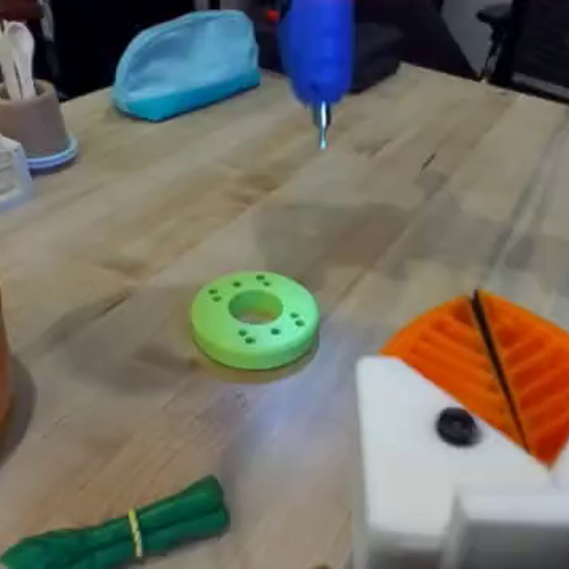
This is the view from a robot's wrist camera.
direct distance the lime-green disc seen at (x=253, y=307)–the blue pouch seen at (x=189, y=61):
0.41 m.
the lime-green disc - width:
0.09 m.
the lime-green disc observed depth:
0.42 m.
